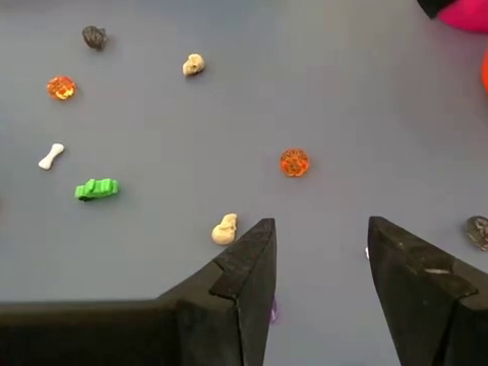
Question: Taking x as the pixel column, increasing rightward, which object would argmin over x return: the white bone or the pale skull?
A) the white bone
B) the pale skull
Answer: A)

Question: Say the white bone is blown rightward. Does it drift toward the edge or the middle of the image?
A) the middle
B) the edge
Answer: A)

